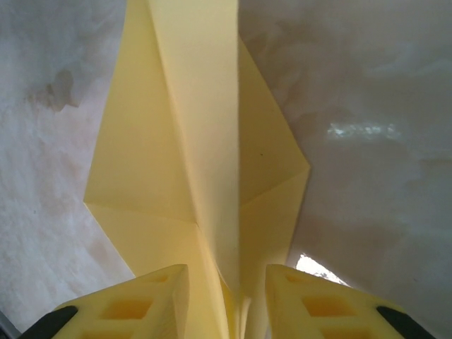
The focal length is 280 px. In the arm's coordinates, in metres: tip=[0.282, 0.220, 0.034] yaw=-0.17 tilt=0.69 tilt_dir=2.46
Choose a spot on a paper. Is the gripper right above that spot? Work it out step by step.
Paper: at (196, 181)
Spot straight below the gripper: (259, 254)
Error right in the picture ~ -0.033 m
Error up in the picture ~ 0.027 m
Picture right, in the arm's axes = (cos(yaw), sin(yaw)) = (cos(-0.17), sin(-0.17)) = (0.986, -0.169)
Picture up, in the arm's axes = (-sin(yaw), cos(yaw)) = (0.169, 0.986)
Move = error right * picture right + error up * picture up = -0.033 * (0.986, -0.169) + 0.027 * (0.169, 0.986) = (-0.028, 0.032) m
Target = tip + move = (0.282, 0.220) + (-0.028, 0.032) = (0.254, 0.252) m
Distance to move = sqrt((-0.028)**2 + 0.032**2) = 0.043 m
Lined up (within 0.02 m)? 0.043 >= 0.02, so no
